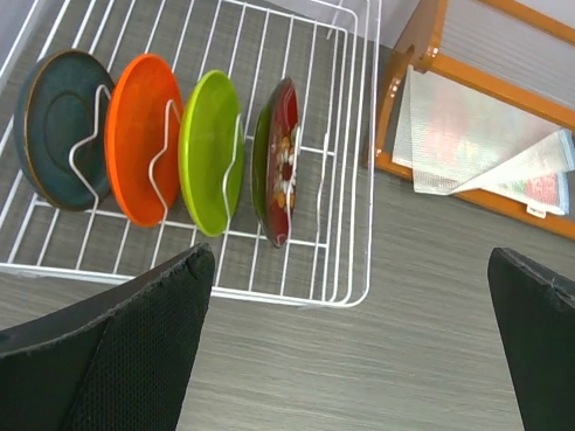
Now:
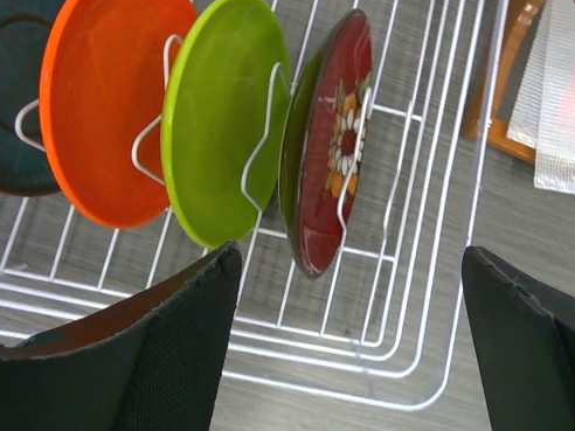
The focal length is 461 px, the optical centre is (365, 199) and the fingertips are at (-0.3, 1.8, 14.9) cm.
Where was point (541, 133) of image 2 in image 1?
[414, 158]
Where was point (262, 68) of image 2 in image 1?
[227, 122]
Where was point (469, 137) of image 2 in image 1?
[364, 166]
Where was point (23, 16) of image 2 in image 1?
[68, 92]
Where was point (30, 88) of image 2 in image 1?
[71, 136]
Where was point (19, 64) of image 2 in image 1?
[64, 121]
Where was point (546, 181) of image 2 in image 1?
[422, 187]
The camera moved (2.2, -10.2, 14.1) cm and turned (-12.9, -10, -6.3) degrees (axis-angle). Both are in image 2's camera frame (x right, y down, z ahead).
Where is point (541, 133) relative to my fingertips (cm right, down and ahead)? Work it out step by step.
Same point in image 1: (414, 158)
Lens distortion: small
Without the rotation = (414, 158) rotated by (12.9, 10, 6.3) degrees = (513, 57)
Shift in y = 57 − 133 = -76 px
Pixels from centre = 57 − 199 = -142 px
Depth = (focal length × move down − pixels from centre × move ahead) ÷ shift = (461 × (-10.2) − (-142) × 14.1) ÷ (-76) = (-4702.2 − (-2002.2)) ÷ (-76) = -2700 ÷ (-76) = 35.5 cm
Right of the camera = (x − centre x) × depth ÷ focal length = (541 − 365) × 35.5 ÷ 461 = 13.6 cm
Down from the camera = (y − centre y) × depth ÷ focal length = (133 − 199) × 35.5 ÷ 461 = -5.1 cm
From the fingertips = (right, down, depth) − fingertips = (13.6, -5.1, 35.5) − (-0.3, 1.8, 14.9) = (13.9, -6.9, 20.6) cm
If I closed now, would that point be between the fingertips? no
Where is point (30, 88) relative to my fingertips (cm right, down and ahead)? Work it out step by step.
Same point in image 1: (71, 136)
Lens distortion: small
Without the rotation = (71, 136) rotated by (12.9, 10, 6.3) degrees = (173, 8)
Shift in x = 173 − 30 = 143 px
Pixels from centre = 173 − 365 = -192 px
Depth = (focal length × move right − pixels from centre × move ahead) ÷ shift = (461 × 2.2 − (-192) × 14.1) ÷ 143 = (1014.2 − (-2707.2)) ÷ 143 = 3721.4 ÷ 143 = 26.0 cm
Right of the camera ≈ -19.2 cm
Down from the camera ≈ -6.4 cm
From the fingertips = (right, down, depth) − fingertips = (-19.2, -6.4, 26.0) − (-0.3, 1.8, 14.9) = (-18.9, -8.2, 11.1) cm
If I closed now, would that point be between the fingertips? no
